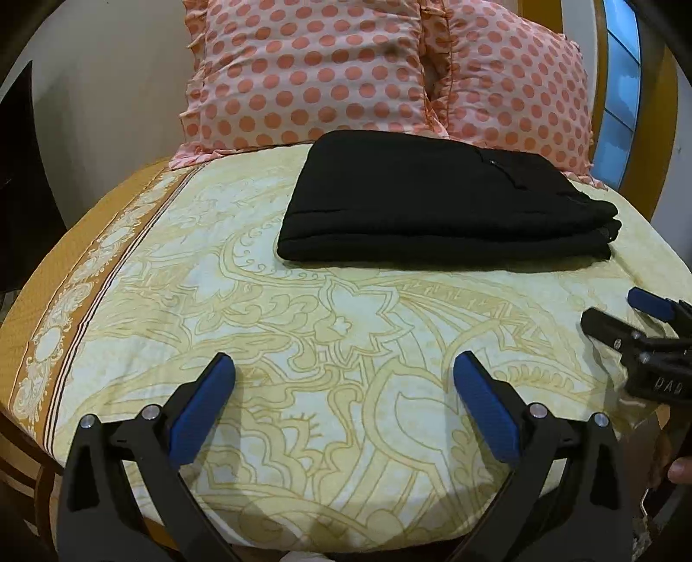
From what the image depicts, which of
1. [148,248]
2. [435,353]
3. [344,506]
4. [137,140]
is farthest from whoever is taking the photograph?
[137,140]

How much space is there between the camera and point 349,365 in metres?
0.11

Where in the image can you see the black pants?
(441, 203)

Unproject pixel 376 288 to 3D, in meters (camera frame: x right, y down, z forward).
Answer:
(0.017, 0.003, 0.149)

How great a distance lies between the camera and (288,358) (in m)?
0.12

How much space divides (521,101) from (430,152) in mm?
288

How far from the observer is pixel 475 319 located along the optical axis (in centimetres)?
13.0

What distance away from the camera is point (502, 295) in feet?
0.47

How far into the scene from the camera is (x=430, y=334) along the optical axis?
0.412 ft

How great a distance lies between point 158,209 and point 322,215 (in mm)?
224

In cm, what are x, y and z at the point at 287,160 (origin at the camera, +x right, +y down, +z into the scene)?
(-7.6, -16.2, 32.0)

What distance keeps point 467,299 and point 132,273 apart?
0.24 m

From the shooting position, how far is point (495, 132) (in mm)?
362

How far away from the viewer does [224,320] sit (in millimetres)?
131

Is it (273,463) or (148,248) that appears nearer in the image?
(273,463)

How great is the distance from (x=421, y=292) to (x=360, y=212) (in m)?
0.06

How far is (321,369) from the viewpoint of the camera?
113mm
